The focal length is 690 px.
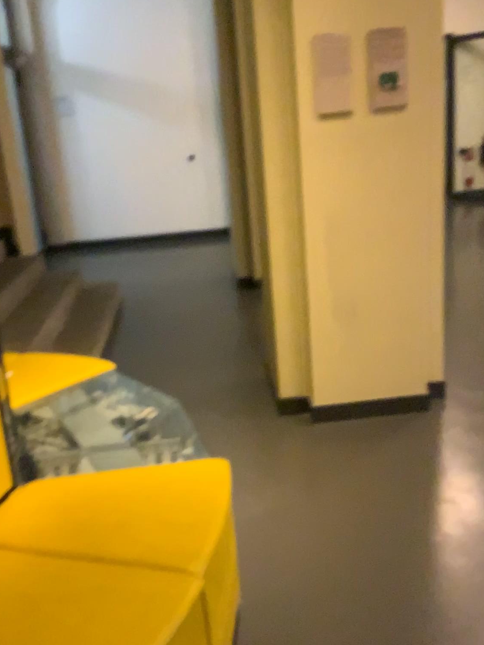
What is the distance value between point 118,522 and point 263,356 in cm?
254

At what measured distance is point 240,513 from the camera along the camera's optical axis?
8.41 ft

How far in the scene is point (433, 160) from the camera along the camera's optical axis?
298 centimetres

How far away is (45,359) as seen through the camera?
9.31 feet

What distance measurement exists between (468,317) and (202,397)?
191 cm

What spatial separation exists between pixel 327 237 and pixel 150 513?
172 cm

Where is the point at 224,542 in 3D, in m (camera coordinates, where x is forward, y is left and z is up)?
(1.58, 0.04, -0.50)

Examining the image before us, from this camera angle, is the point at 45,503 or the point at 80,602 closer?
the point at 80,602

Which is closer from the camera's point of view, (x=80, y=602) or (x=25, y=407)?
(x=80, y=602)

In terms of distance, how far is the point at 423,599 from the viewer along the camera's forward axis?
6.70 feet

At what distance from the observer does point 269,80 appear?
120 inches

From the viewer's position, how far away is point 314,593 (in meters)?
2.12

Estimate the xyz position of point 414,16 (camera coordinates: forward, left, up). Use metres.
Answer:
(2.79, -0.69, 1.24)

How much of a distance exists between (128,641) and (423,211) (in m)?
2.29

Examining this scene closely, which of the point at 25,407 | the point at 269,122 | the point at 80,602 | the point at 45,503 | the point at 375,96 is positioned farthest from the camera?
the point at 269,122

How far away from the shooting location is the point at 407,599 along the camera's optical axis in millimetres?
2049

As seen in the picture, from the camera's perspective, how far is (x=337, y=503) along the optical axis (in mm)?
2571

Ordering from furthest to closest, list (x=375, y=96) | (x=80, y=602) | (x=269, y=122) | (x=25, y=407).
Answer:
(x=269, y=122), (x=375, y=96), (x=25, y=407), (x=80, y=602)

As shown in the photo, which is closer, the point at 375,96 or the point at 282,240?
the point at 375,96

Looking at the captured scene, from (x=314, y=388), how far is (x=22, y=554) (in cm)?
197

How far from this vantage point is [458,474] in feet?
8.87

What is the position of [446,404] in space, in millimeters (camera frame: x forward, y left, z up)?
(3329, -975, -390)

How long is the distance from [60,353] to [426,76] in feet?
8.00
